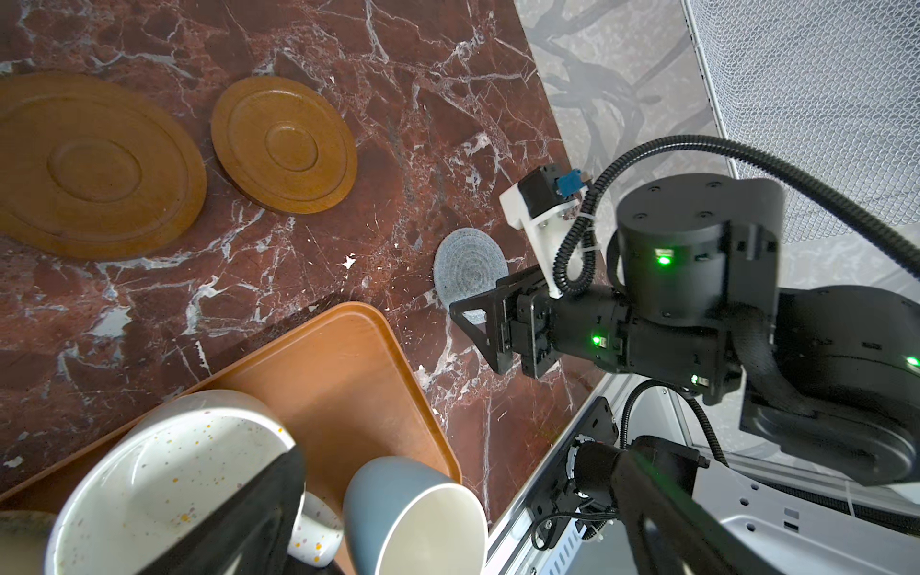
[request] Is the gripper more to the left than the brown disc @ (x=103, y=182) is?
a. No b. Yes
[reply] a
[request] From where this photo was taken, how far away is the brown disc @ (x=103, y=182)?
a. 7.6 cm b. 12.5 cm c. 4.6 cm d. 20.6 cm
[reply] d
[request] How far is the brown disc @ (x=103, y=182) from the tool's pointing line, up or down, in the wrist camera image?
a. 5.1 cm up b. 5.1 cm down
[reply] a
